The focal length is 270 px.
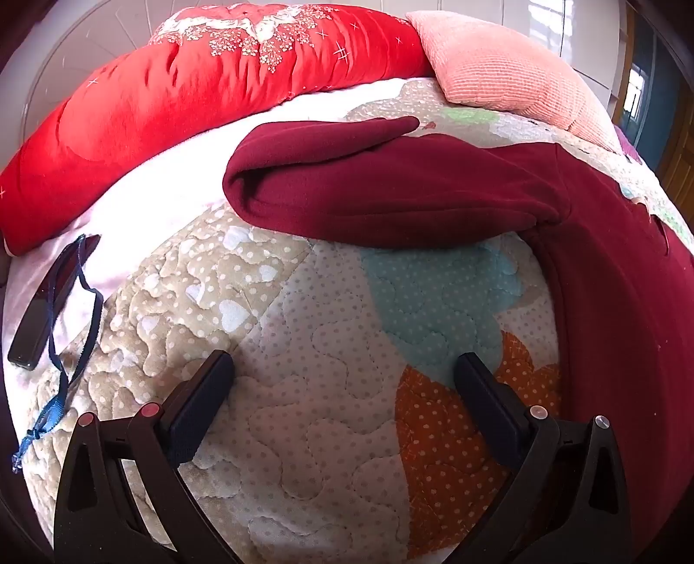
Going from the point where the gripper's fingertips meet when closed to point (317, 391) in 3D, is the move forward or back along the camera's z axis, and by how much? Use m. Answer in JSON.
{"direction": "back", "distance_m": 0.036}

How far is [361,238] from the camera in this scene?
13.6 centimetres

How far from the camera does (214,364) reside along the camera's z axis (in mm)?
89

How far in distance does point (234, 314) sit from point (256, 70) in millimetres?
316

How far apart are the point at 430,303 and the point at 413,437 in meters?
0.06

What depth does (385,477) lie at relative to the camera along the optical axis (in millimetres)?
73

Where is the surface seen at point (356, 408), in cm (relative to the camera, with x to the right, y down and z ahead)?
(0.5, 4.5, 9.0)

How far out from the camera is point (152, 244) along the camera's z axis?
0.509ft

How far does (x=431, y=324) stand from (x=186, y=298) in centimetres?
12.1

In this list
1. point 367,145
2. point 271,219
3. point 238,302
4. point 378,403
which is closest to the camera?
point 378,403

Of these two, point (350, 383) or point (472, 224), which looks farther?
point (472, 224)

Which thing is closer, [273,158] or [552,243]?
[552,243]

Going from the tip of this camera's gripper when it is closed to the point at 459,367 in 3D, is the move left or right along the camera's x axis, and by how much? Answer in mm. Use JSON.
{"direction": "right", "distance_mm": 46}

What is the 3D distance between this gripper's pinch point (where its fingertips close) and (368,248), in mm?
57

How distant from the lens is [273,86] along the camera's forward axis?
281 millimetres

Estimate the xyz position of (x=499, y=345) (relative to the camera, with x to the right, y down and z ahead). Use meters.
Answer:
(0.070, 0.027, 0.102)

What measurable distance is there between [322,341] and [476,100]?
38.3 centimetres

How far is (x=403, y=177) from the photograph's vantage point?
0.16m

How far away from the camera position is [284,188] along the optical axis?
157 millimetres

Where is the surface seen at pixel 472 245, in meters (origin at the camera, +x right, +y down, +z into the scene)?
(0.075, -0.023, 0.140)

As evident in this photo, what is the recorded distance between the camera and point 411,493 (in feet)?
0.22

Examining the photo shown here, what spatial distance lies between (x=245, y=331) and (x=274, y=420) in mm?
42

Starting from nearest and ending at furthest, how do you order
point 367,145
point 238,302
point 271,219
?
point 238,302 → point 271,219 → point 367,145

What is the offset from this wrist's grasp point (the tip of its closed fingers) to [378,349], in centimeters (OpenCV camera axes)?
(1.4, -0.9, -2.5)

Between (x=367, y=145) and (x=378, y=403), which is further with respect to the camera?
(x=367, y=145)

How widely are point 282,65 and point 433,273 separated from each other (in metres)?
0.34

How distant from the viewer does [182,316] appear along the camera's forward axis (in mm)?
114
